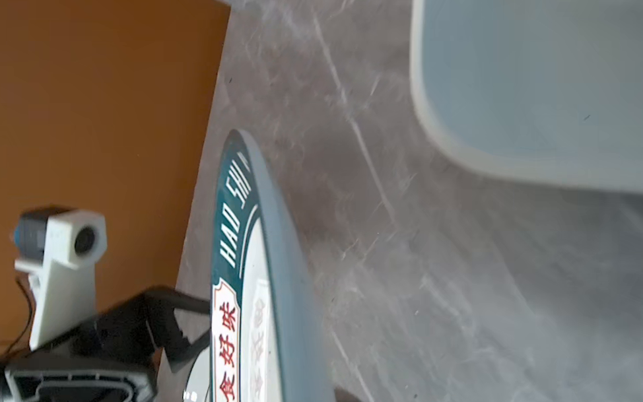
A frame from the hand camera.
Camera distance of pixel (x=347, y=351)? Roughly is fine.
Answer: 39 cm
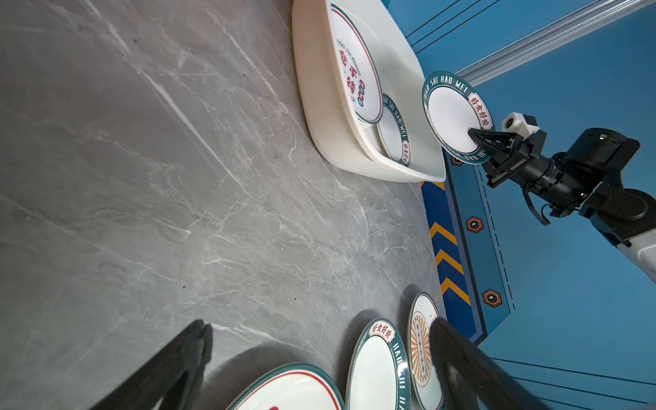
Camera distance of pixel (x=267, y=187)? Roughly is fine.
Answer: 26 cm
